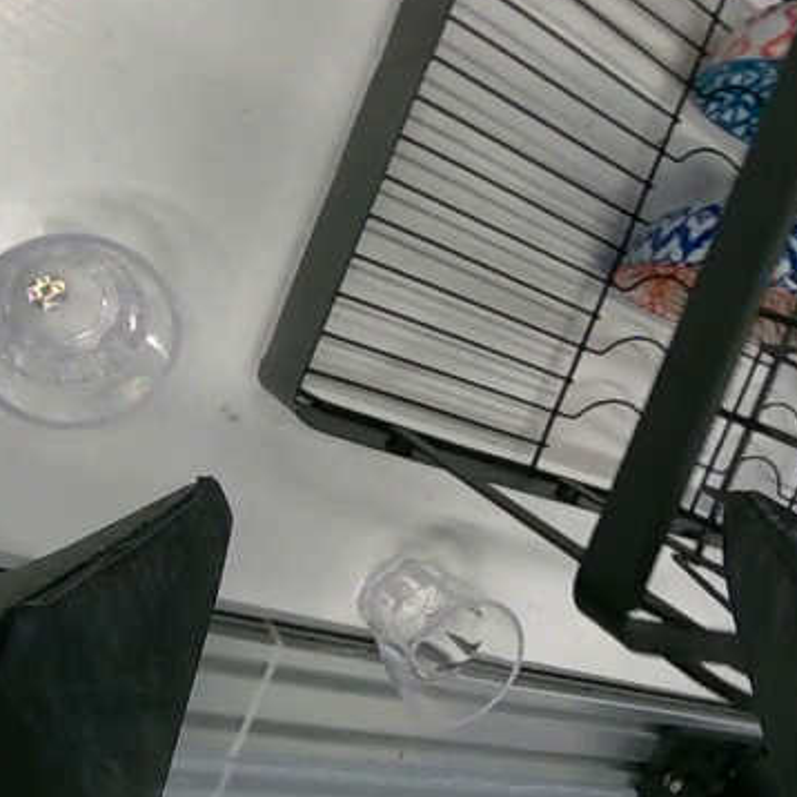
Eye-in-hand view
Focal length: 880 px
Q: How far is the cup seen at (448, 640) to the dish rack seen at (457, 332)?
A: 17.3 cm.
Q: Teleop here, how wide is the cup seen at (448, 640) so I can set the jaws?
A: 7.0 cm.
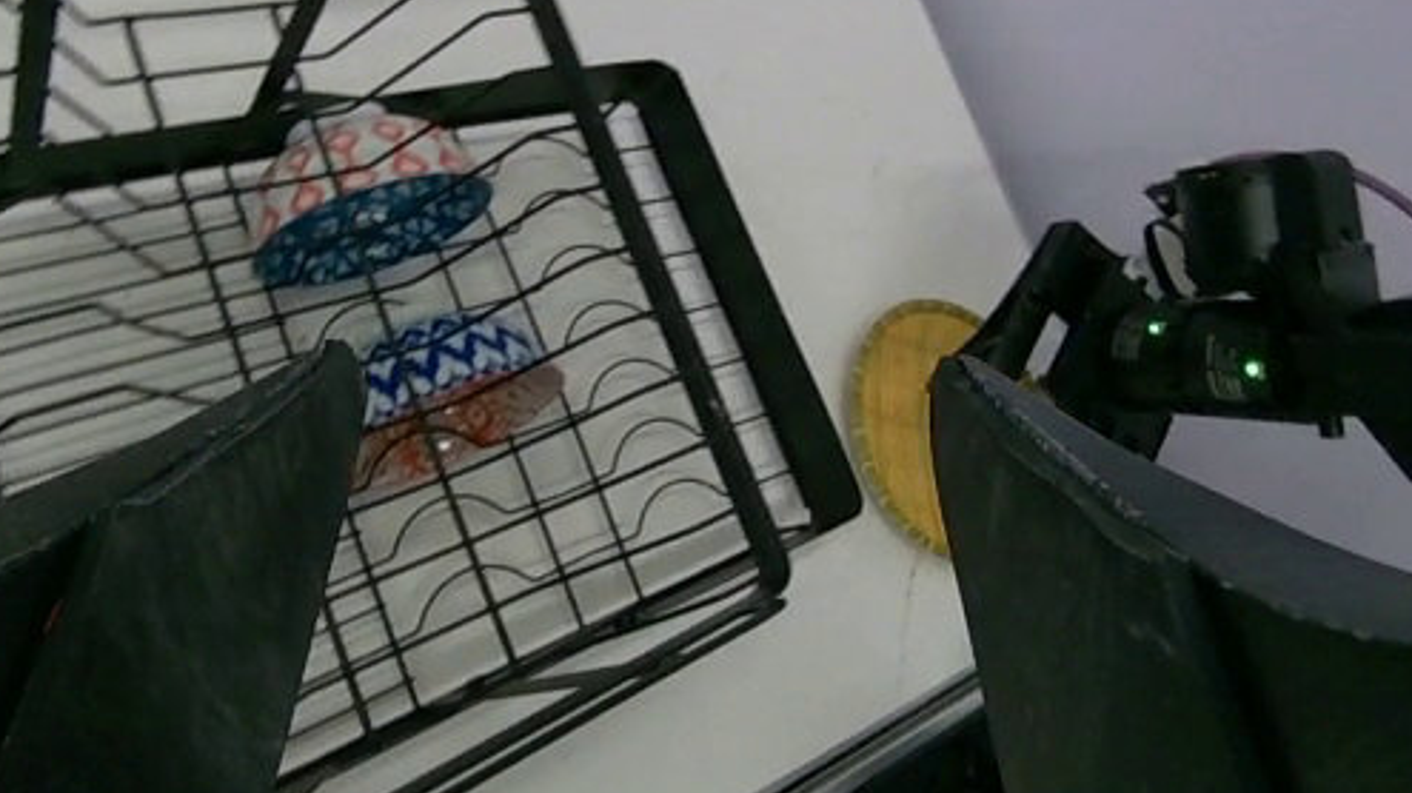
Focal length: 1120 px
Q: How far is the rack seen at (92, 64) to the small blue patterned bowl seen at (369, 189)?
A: 18.8 cm.
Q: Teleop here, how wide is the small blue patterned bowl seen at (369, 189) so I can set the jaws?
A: 9.8 cm.
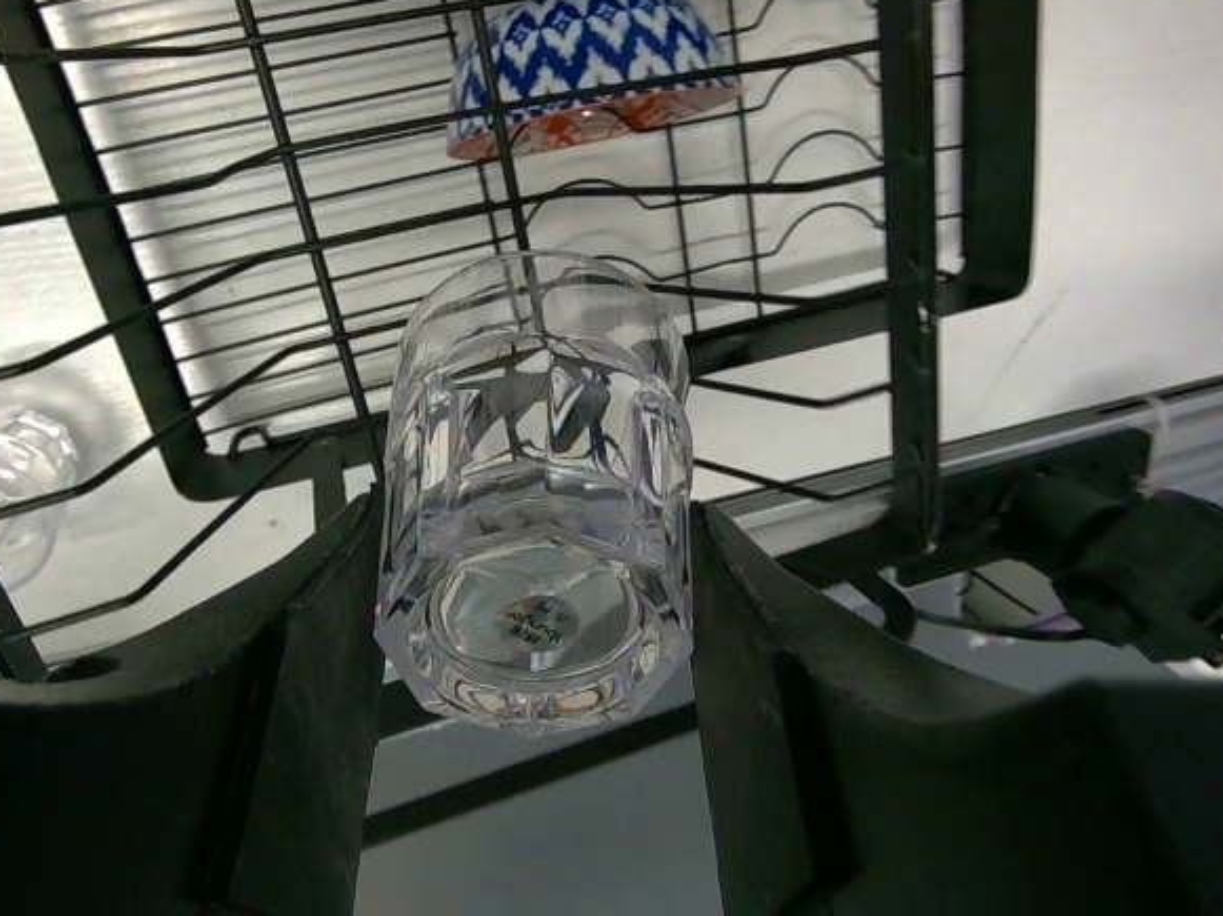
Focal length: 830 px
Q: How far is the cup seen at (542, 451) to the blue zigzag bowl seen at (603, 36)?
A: 19.9 cm.
